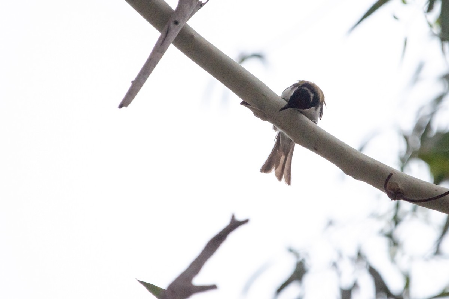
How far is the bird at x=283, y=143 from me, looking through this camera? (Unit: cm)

The depth is 66.7cm.

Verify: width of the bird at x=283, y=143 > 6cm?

no

